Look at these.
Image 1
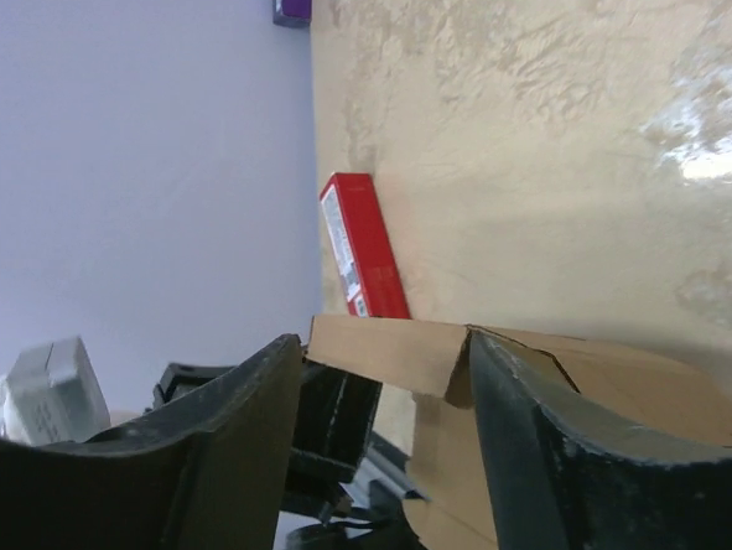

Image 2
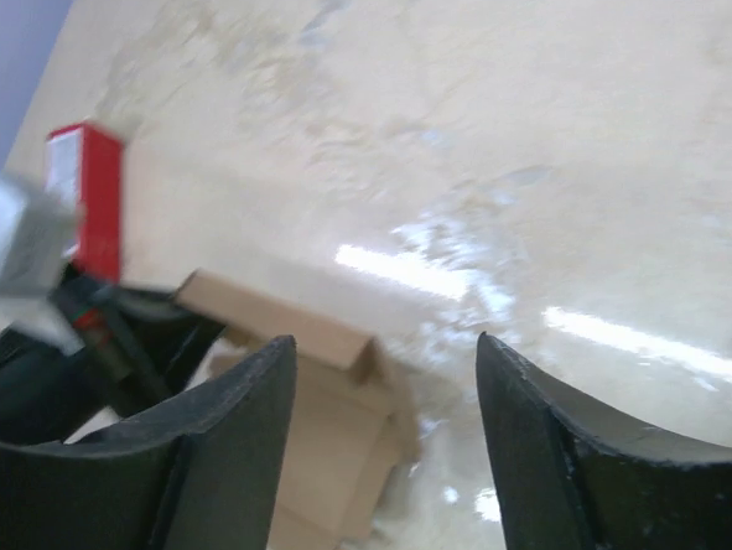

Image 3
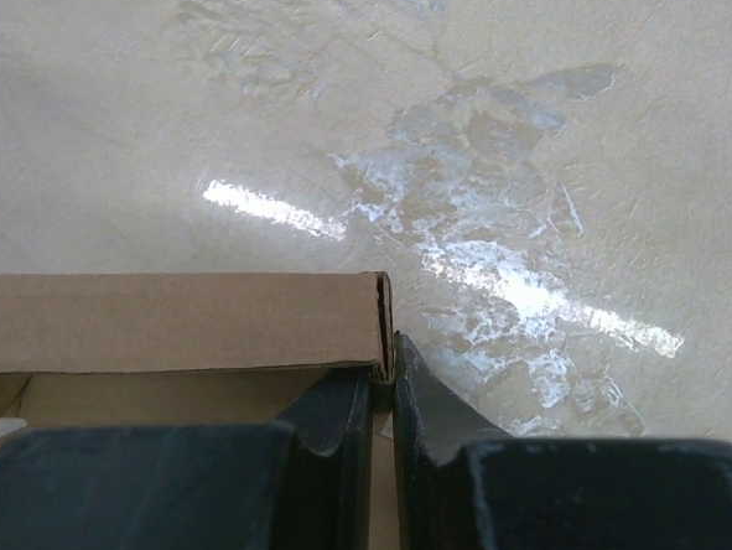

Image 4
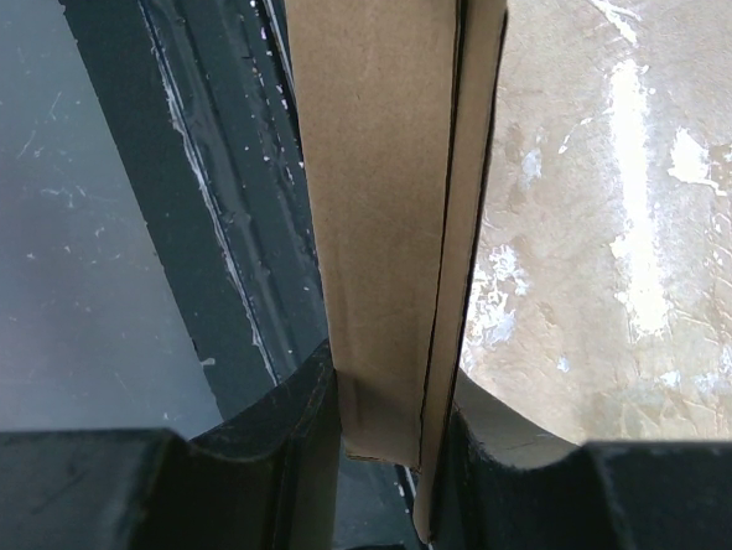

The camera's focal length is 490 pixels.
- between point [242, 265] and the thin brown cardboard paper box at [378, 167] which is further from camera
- Point [242, 265]
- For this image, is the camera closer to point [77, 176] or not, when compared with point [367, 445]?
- No
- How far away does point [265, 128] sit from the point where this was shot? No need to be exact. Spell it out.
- Twenty-six centimetres
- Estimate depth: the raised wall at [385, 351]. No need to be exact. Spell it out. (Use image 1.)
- Nineteen centimetres
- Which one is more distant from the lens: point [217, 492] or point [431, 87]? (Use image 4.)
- Point [431, 87]
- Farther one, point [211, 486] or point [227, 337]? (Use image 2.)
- Point [227, 337]
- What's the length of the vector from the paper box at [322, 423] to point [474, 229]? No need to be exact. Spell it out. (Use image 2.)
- Eighteen centimetres
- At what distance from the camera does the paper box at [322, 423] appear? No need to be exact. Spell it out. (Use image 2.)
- Thirty-five centimetres
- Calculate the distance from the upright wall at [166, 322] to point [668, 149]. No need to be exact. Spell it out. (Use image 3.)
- Nineteen centimetres
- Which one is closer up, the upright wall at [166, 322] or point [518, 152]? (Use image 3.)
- The upright wall at [166, 322]
